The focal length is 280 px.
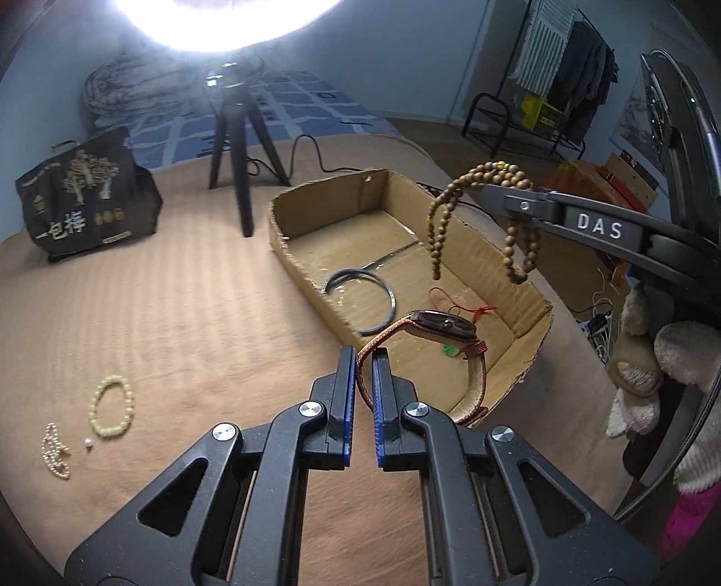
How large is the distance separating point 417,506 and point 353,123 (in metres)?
0.73

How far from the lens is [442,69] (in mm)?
1418

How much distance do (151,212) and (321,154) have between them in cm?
29.9

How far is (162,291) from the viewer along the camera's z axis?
0.776ft

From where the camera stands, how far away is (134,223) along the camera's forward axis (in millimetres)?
256

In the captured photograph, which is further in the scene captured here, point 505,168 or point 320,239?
point 320,239

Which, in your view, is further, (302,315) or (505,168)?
(302,315)

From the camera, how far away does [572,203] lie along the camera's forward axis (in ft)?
0.27

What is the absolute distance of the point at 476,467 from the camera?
6.3cm

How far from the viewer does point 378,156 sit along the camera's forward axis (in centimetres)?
48.3

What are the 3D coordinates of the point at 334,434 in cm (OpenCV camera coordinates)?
(-0.8, 4.3, 7.2)

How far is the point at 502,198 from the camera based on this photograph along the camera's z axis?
0.488ft

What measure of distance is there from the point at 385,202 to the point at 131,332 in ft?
1.10

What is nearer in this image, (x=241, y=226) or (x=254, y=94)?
(x=241, y=226)

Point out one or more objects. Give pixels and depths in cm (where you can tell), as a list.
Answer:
- cardboard box (292, 253)
- black tripod (238, 148): 26.1 cm
- plush toy (667, 360)
- black printed bag (85, 202)
- beads (439, 225)
- pearl string (54, 451)

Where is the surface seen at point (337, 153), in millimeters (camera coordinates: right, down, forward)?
(-44, -237, 461)

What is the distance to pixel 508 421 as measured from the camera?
0.705ft

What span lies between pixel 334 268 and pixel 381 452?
22.8cm
